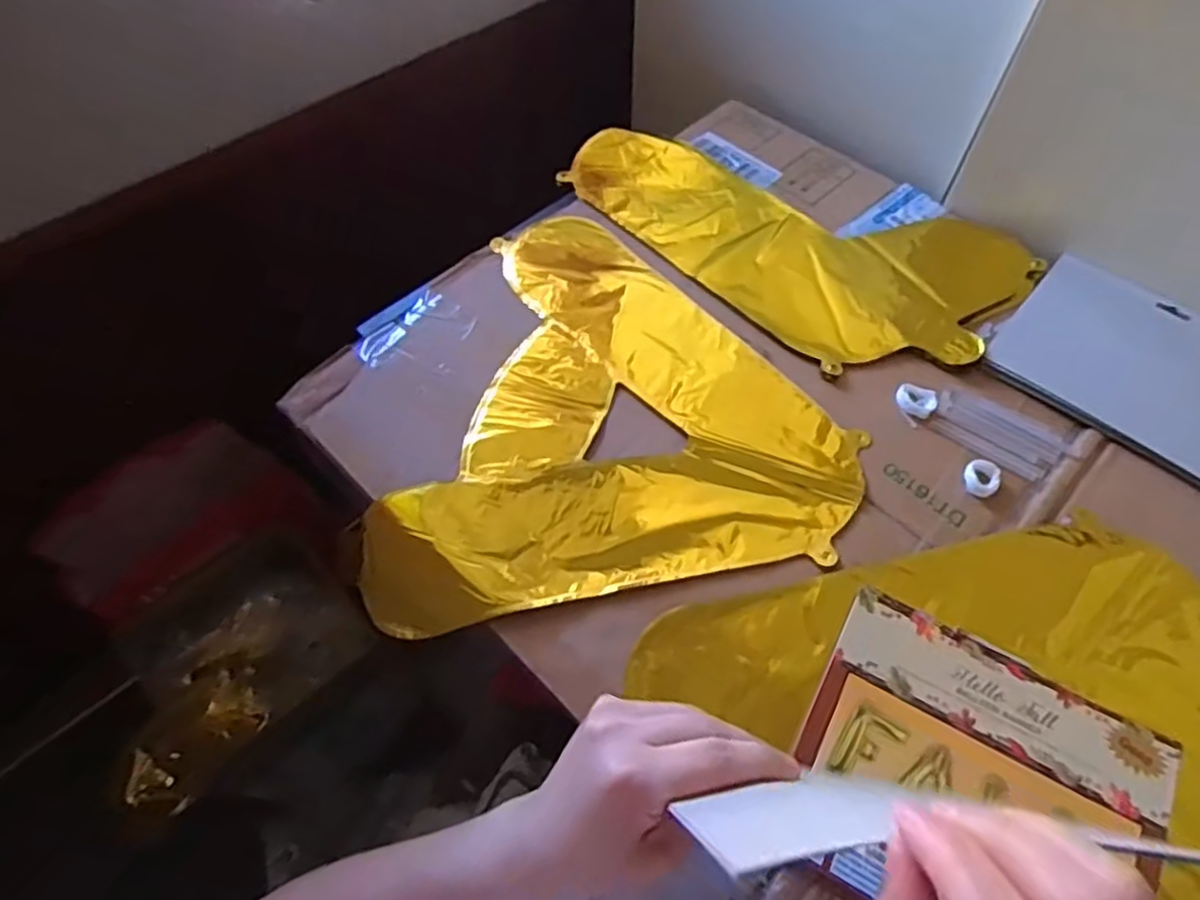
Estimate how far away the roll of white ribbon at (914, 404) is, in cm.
54.1
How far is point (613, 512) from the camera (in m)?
0.534
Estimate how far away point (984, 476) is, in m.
0.501
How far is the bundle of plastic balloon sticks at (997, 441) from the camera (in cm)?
52.9
